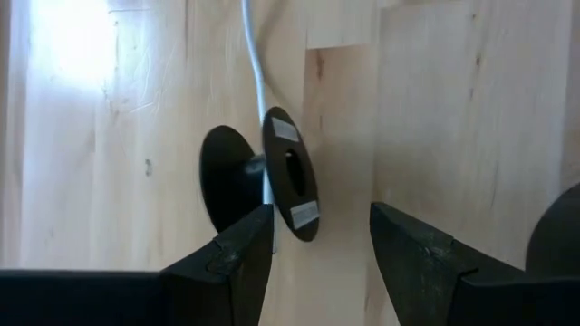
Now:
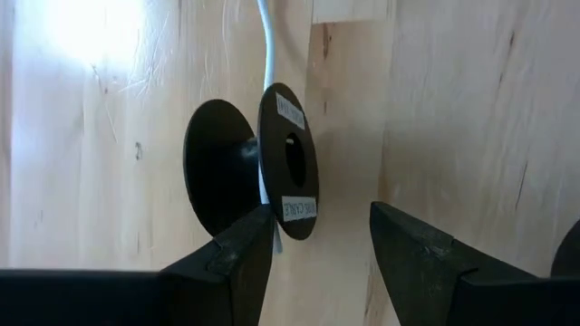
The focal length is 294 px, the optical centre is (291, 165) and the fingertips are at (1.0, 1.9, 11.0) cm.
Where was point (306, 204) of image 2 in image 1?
[309, 210]
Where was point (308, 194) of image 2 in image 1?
[309, 201]
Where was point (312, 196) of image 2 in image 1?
[313, 202]
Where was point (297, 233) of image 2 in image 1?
[304, 235]
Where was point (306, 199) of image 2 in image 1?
[309, 206]
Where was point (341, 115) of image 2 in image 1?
[335, 129]
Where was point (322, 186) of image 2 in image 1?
[320, 193]
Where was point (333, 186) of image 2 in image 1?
[331, 193]
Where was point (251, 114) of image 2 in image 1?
[253, 135]
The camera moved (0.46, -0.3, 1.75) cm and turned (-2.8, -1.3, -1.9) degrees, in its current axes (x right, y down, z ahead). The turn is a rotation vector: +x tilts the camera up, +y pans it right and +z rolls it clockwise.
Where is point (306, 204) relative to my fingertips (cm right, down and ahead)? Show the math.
Same point in image 1: (309, 210)
Lens distortion: small
Corrected for the turn = (309, 210) rotated by (2.8, 1.3, 1.9) degrees = (314, 196)
Disparity in x = 314 - 306 = 8 px, too small to triangulate
Estimated depth ~ 13.0 cm
Right of the camera = (x - centre x) * depth / focal length = (306 - 291) * 13.0 / 294 = 0.7 cm
Down from the camera = (y - centre y) * depth / focal length = (204 - 165) * 13.0 / 294 = 1.7 cm
Offset = (right, down, depth) - fingertips = (0.7, 1.7, 13.0) - (1.0, 1.9, 11.0) = (-0.3, -0.2, 2.0) cm
Between the fingers? no
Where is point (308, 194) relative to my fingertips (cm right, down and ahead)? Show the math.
Same point in image 1: (309, 201)
Lens distortion: small
Corrected for the turn = (309, 201) rotated by (2.8, 1.3, 1.9) degrees = (315, 187)
Disparity in x = 315 - 308 = 7 px, too small to triangulate
Estimated depth ~ 13.4 cm
Right of the camera = (x - centre x) * depth / focal length = (308 - 291) * 13.4 / 294 = 0.8 cm
Down from the camera = (y - centre y) * depth / focal length = (194 - 165) * 13.4 / 294 = 1.3 cm
Offset = (right, down, depth) - fingertips = (0.8, 1.3, 13.4) - (1.0, 1.9, 11.0) = (-0.2, -0.6, 2.4) cm
Between the fingers? no
